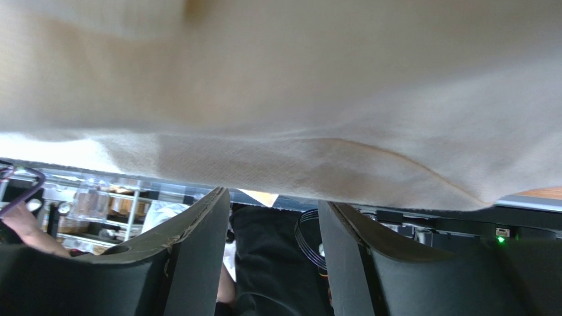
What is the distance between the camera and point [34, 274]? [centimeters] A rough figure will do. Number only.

3

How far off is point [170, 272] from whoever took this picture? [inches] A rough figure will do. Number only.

3

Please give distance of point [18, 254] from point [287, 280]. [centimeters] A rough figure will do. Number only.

90

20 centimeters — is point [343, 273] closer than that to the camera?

yes

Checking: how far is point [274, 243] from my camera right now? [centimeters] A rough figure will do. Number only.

93

